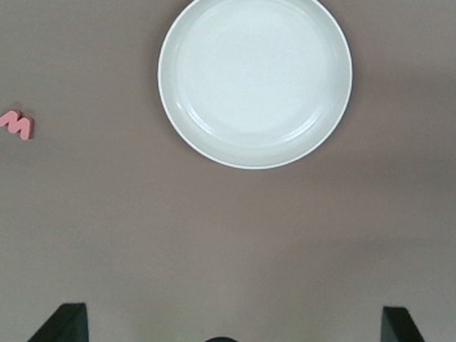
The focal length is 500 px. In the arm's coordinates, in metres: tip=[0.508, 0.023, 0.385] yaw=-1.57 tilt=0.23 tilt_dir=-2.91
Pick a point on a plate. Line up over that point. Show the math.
Plate: at (256, 62)
Going straight down, the gripper lands at: (238, 71)
Gap right in the image ≈ 0.020 m
Gap up in the image ≈ 0.009 m
Image right, in the arm's axes = (cos(yaw), sin(yaw)) = (cos(-1.57), sin(-1.57)) = (0.001, -1.000)
Image up, in the arm's axes = (-sin(yaw), cos(yaw)) = (1.000, 0.001)
Move = gap right · image right + gap up · image up = 0.020 · (0.001, -1.000) + 0.009 · (1.000, 0.001) = (0.009, -0.020) m
Goal = tip + move = (0.508, 0.023) + (0.009, -0.020) = (0.517, 0.003) m
Distance to move = √(0.009² + (-0.020)²) = 0.022 m
Lined up before moving (within 0.02 m)? 0.022 ≥ 0.02, so no
